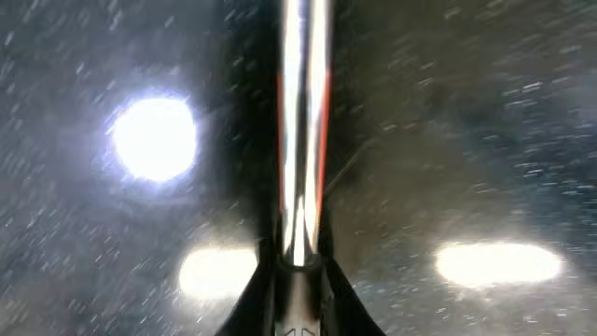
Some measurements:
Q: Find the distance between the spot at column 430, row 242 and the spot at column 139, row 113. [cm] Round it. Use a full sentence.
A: In the real scene, the spot at column 430, row 242 and the spot at column 139, row 113 are separated by 10 cm, point to point.
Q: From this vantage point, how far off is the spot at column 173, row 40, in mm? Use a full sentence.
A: The spot at column 173, row 40 is at a depth of 72 mm.
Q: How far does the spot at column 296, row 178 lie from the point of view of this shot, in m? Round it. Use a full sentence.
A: Along the camera's viewing axis, the spot at column 296, row 178 is 0.08 m out.
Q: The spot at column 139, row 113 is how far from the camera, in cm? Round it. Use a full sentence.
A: Seen from the camera, the spot at column 139, row 113 lies at a depth of 8 cm.
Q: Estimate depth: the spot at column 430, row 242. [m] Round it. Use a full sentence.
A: The spot at column 430, row 242 has a depth from the camera of 0.10 m.
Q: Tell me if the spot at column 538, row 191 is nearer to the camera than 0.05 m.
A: No
